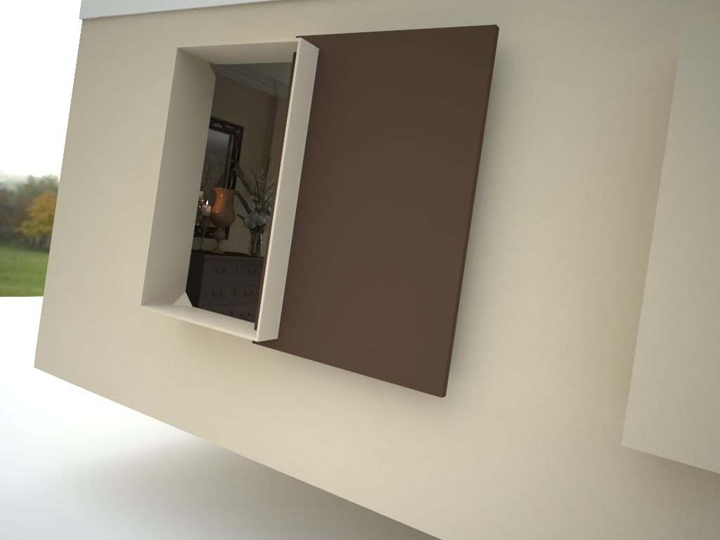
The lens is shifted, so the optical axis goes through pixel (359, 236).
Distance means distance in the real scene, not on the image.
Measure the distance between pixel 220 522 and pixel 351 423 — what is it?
1.65 meters

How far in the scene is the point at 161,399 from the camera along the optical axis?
3.45 meters

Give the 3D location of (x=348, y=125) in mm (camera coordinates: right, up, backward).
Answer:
(-51, 493, -2761)

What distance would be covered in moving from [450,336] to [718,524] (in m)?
1.07

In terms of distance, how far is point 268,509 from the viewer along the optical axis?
413 cm

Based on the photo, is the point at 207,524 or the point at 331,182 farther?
the point at 207,524

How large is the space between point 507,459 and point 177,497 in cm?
260

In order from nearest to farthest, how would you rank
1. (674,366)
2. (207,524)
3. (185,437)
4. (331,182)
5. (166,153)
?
(674,366) < (331,182) < (166,153) < (207,524) < (185,437)

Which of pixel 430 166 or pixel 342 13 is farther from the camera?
pixel 342 13

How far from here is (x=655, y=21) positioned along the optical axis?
7.36 ft

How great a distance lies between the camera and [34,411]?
5298 millimetres

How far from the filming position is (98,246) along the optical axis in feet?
12.6

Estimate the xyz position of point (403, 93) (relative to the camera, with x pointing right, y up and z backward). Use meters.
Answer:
(0.18, 0.60, -2.62)

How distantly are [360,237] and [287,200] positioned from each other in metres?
0.39

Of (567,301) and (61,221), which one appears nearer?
(567,301)

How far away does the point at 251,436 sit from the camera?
10.1 feet

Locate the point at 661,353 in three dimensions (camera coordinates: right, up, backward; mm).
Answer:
(924, -358, -1910)

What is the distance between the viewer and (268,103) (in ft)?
18.6

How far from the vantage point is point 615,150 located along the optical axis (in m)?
2.28

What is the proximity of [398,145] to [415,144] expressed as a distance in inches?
3.3

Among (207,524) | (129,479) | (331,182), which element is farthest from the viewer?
(129,479)

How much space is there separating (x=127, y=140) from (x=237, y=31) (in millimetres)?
997

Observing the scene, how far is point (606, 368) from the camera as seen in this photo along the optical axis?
225cm
